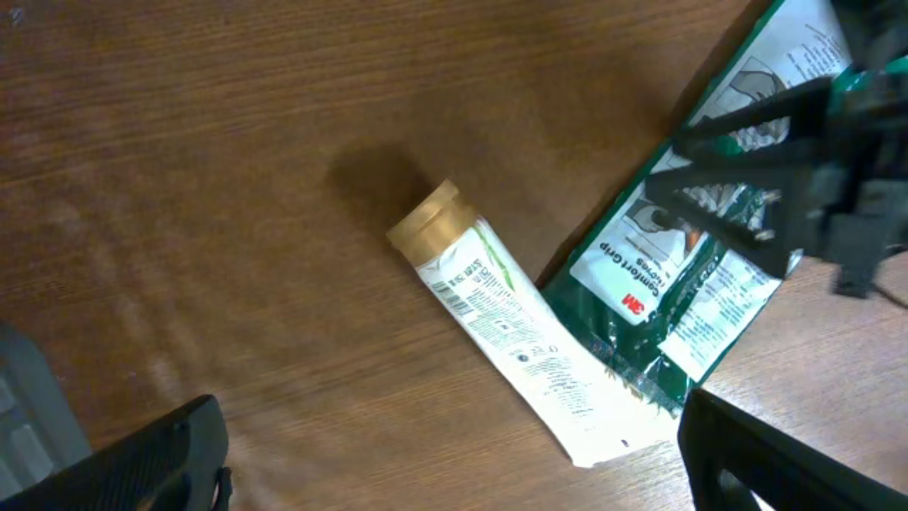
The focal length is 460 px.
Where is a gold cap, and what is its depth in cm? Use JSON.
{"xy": [443, 217], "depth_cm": 23.9}
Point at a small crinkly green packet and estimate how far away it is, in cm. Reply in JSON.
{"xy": [657, 295], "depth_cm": 30.5}
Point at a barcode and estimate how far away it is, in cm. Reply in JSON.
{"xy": [449, 297], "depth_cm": 25.3}
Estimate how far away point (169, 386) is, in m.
0.27
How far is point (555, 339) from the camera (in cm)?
25.5
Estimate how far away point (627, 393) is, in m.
0.28
